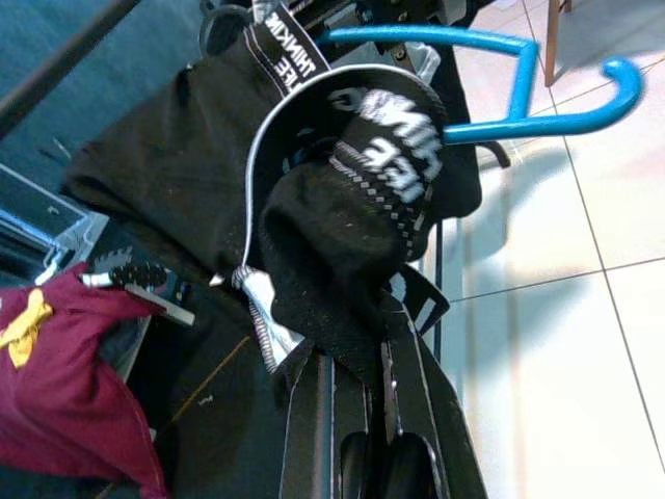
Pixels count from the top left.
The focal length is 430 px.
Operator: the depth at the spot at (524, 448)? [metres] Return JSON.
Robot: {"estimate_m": 0.791}
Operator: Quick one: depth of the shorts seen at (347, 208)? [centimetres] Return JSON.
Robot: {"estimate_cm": 8.6}
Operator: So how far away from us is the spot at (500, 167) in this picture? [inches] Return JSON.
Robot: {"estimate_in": 47.7}
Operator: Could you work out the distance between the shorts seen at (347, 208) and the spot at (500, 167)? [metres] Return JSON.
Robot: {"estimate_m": 1.242}
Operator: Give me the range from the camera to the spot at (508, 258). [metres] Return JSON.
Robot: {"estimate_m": 1.033}
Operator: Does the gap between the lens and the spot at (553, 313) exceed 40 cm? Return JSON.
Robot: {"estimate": true}
